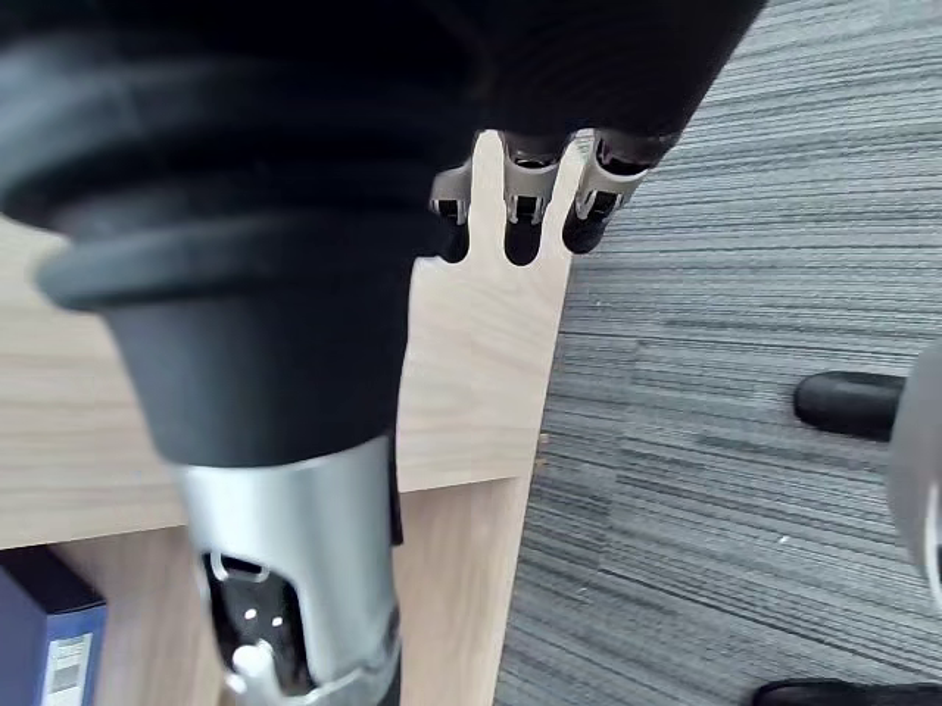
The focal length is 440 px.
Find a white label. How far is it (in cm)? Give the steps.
Location: (66, 668)
Edges: (47, 667), (85, 672)
Apparent size = sqrt((85 - 47)**2 + (672 - 667)**2) = 38 px
Real size ~ 2.4 cm
Distance from the camera = focal length * real size / apparent size = 440 * 2.4 / 38 = 27.8 cm
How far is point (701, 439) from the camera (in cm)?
54.6
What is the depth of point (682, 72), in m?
0.076
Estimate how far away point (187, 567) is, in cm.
30.0
